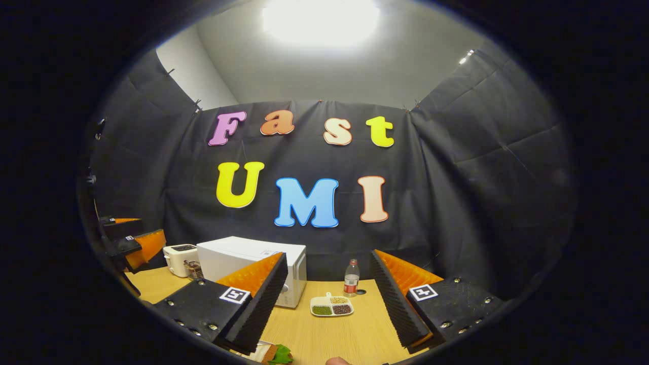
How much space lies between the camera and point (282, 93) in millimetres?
2101

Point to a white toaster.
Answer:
(178, 257)

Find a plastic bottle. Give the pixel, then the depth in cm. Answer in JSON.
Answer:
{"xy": [351, 279], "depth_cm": 55.2}

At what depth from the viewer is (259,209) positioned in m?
0.827

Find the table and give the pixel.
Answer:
(324, 334)

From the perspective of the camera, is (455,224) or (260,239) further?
(260,239)

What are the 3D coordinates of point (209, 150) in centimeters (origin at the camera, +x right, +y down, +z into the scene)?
(-78.7, -27.3, 87.5)

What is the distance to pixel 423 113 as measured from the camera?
2.802 ft

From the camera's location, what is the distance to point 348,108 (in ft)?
3.372

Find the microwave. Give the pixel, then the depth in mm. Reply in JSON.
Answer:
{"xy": [243, 258], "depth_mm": 437}

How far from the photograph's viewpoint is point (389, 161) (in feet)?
3.048

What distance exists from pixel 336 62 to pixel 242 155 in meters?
1.756

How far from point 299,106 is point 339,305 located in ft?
4.209

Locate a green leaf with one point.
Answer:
(282,355)

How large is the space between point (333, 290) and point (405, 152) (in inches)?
38.28

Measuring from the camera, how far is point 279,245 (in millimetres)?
695

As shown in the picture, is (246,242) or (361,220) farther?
(361,220)

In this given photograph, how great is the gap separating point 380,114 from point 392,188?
24.18 inches

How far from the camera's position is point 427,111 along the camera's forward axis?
2.658 feet

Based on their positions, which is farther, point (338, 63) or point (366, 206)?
point (338, 63)

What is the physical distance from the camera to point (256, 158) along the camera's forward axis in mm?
893

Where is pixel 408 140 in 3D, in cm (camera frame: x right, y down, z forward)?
(55.1, -34.3, 95.3)
